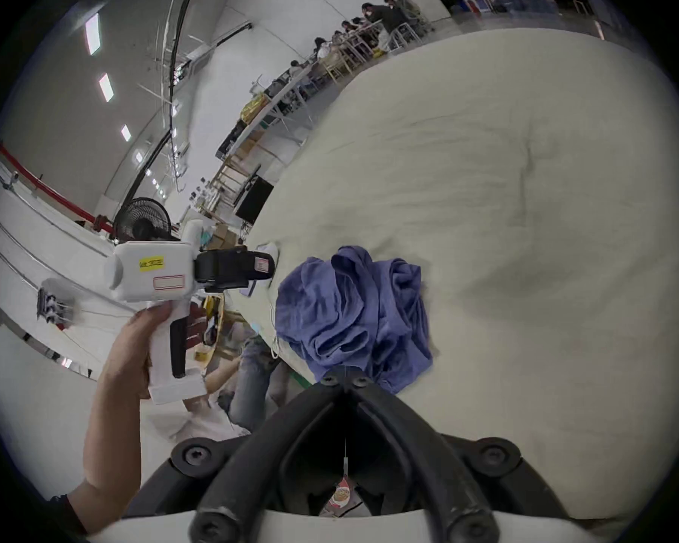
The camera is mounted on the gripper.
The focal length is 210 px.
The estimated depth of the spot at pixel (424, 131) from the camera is 36.3 centimeters.
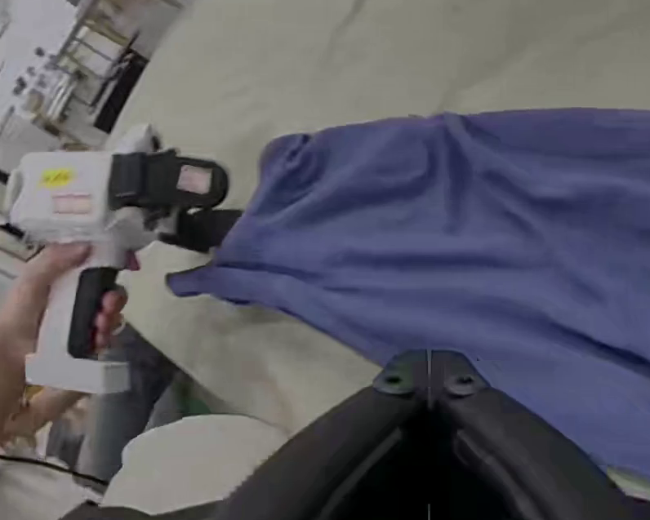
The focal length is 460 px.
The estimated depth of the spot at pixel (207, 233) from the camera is 40.3 centimeters.
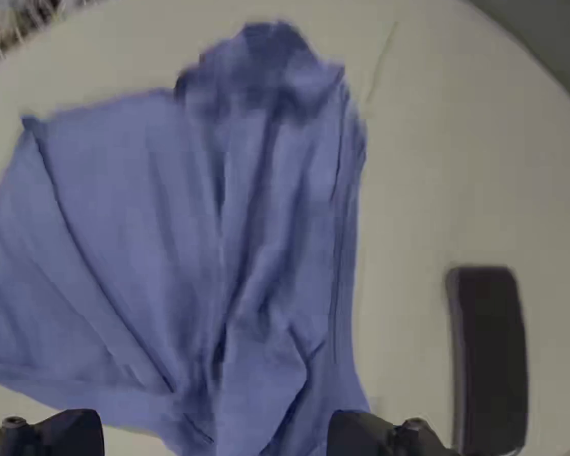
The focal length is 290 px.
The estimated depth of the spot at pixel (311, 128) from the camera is 29.2 centimeters.
